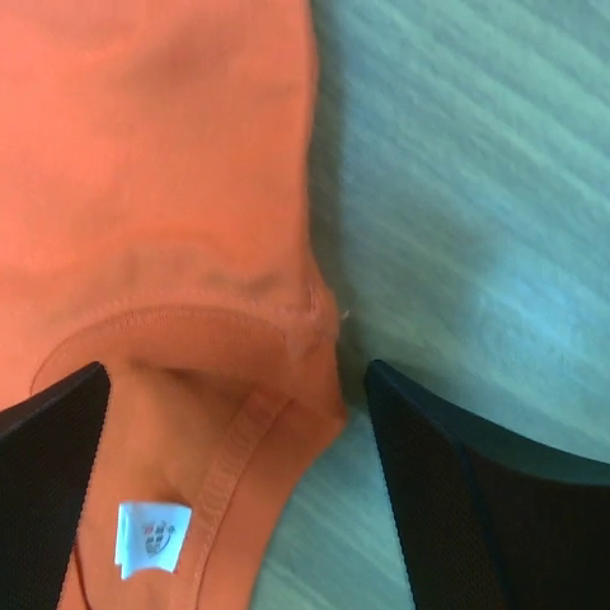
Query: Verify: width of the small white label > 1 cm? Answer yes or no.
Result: yes
